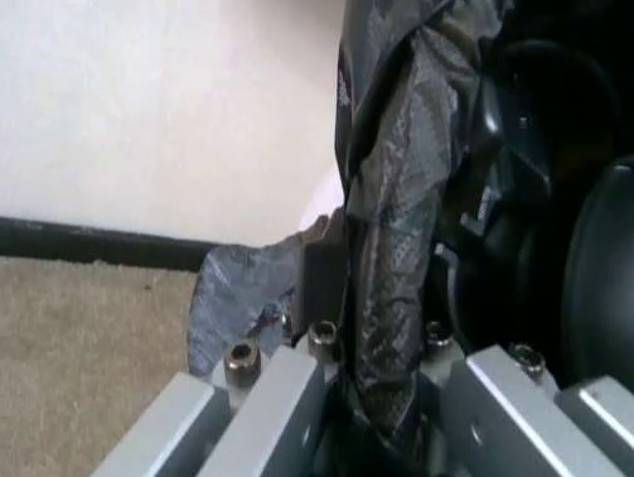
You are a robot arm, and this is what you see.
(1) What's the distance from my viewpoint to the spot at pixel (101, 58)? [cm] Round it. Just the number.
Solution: 46
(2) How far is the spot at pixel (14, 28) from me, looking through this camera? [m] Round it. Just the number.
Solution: 0.43
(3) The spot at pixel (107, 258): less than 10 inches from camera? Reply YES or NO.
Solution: NO
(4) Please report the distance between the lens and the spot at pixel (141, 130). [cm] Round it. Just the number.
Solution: 52
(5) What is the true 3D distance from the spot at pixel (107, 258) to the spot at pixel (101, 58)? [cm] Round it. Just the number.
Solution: 24
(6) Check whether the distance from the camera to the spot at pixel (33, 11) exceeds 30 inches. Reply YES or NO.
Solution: NO
